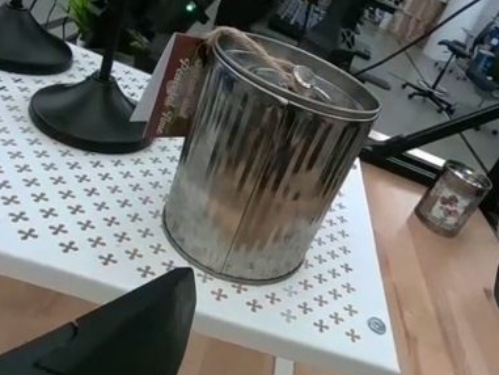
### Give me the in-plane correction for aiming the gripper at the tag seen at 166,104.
left: 7.1 centimetres, up: 3.3 centimetres

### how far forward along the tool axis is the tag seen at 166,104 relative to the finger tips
9.6 centimetres

